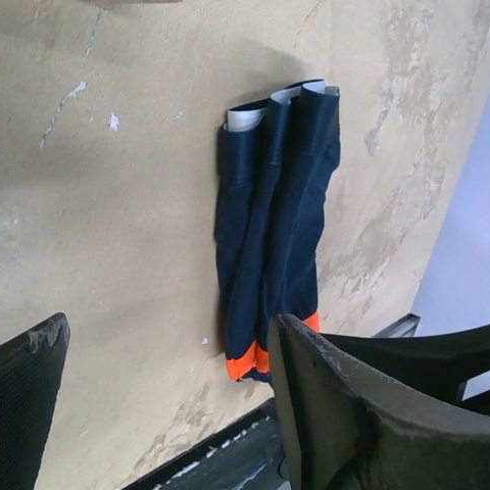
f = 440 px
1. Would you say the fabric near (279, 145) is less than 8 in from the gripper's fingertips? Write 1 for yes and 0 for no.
1
